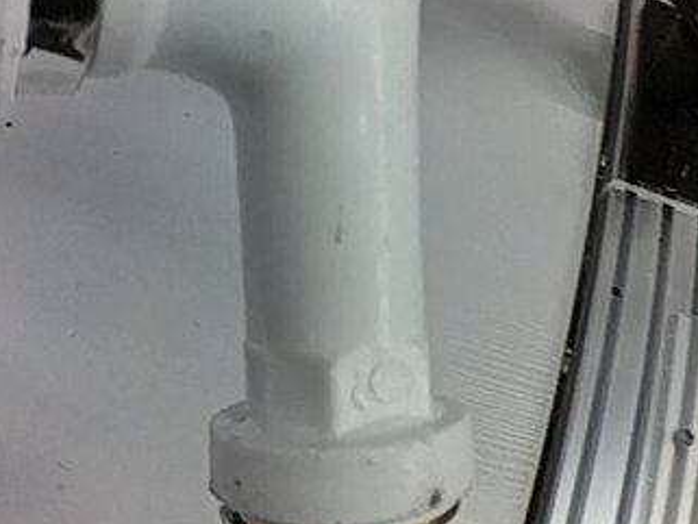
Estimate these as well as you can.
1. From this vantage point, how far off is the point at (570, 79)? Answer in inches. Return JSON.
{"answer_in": 21.6}
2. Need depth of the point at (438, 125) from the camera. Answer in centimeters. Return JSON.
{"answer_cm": 51.0}
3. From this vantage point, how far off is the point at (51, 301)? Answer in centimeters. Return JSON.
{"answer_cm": 41.4}
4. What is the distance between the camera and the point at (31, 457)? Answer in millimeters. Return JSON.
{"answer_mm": 373}
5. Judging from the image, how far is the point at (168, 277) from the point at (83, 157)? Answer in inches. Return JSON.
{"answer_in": 4.1}
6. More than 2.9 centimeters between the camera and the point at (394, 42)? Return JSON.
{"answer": true}
